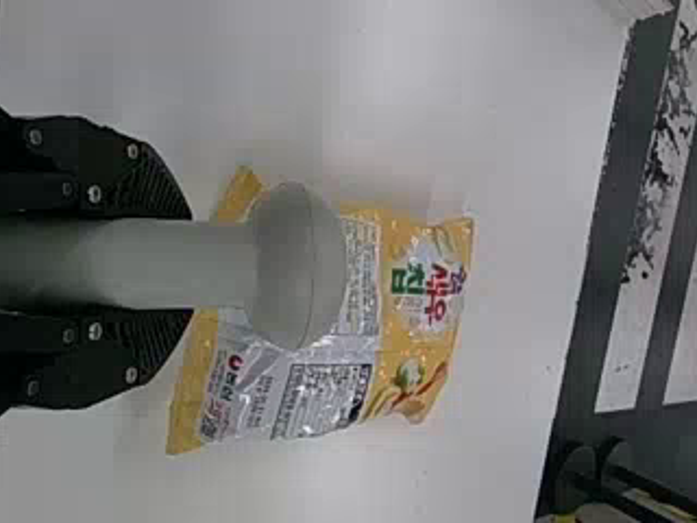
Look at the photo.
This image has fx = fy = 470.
Measured from the camera, the closer of the surface at <682, 116> and the surface at <147, 493> is the surface at <147, 493>.
The surface at <286, 140> is at a depth of 33.7 centimetres.
Along the camera's viewing axis, the surface at <615, 227> is 208.5 centimetres out.
